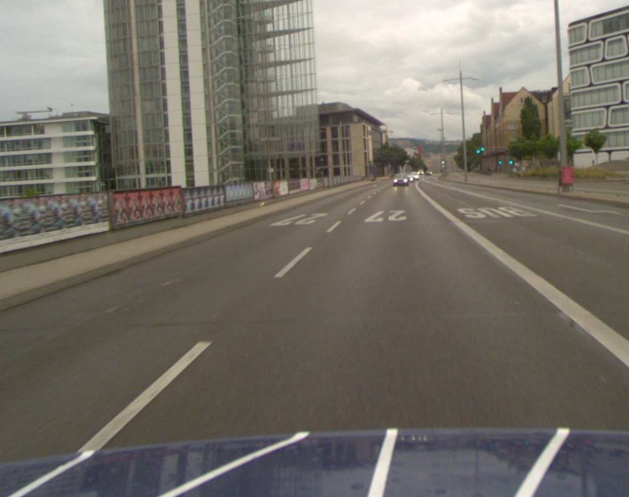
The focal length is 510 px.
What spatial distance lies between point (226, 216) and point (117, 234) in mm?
7404

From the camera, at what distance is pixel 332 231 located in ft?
48.2

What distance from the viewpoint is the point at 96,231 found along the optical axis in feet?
38.8

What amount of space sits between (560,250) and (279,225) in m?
10.4

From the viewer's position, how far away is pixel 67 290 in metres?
8.45

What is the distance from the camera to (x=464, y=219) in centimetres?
1498

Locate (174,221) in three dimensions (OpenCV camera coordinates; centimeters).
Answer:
(-397, -86, 1577)

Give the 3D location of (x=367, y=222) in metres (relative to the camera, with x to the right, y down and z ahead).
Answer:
(1.85, -0.89, 16.78)

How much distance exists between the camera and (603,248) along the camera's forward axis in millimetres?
8922

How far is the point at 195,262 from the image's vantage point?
35.2 feet

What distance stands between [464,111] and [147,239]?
167 ft

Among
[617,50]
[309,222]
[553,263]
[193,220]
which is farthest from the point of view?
[617,50]

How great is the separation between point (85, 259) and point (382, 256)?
19.8 feet

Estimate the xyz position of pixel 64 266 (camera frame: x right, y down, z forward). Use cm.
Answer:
(-450, 26, 1038)

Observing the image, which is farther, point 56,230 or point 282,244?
point 282,244

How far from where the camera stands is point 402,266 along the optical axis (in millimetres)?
8875

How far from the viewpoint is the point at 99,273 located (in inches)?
371

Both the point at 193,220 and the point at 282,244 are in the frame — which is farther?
the point at 193,220

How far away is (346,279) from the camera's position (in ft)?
26.4

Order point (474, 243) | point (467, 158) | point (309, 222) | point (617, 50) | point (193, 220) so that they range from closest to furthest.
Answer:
point (474, 243) → point (193, 220) → point (309, 222) → point (467, 158) → point (617, 50)

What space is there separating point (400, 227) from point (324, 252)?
4.37 meters

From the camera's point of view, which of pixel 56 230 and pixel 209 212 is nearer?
pixel 56 230

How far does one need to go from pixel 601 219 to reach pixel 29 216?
13494mm
